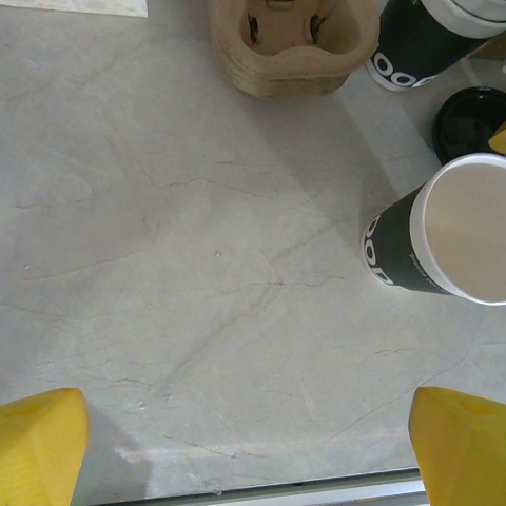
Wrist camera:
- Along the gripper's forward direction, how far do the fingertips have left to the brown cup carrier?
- 27.5 centimeters
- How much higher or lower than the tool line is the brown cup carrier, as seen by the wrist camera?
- Up: 8.4 centimeters
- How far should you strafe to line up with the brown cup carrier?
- Right: 2.4 centimeters
